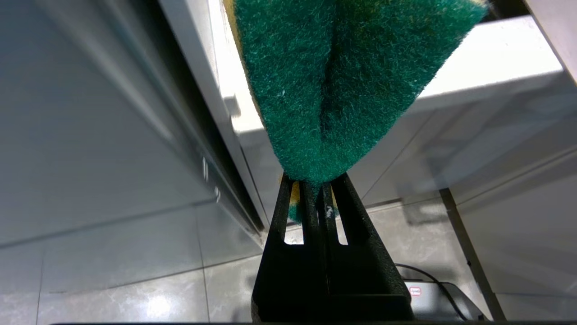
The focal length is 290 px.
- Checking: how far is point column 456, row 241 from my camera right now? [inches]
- 39.5 in
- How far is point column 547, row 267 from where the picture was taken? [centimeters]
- 74.0 cm
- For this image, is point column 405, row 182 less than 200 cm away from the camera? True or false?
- true
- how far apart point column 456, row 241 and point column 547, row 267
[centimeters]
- 27.4 cm
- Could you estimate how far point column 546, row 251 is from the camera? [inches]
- 29.0 in
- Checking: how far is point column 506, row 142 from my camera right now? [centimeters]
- 70.0 cm
